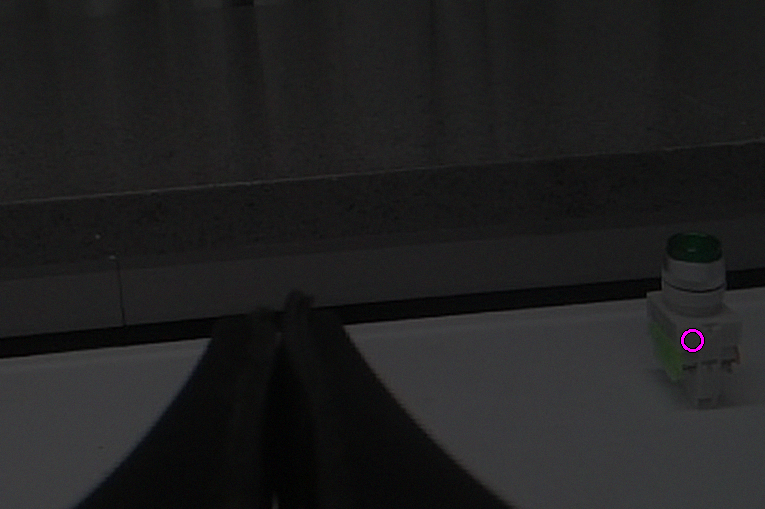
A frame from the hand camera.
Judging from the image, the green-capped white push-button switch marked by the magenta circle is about 8.6 centimeters long.
